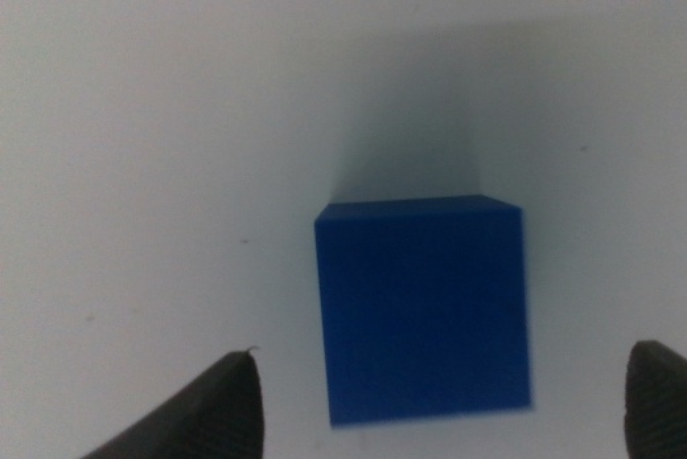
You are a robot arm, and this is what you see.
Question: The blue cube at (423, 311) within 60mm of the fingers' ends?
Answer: yes

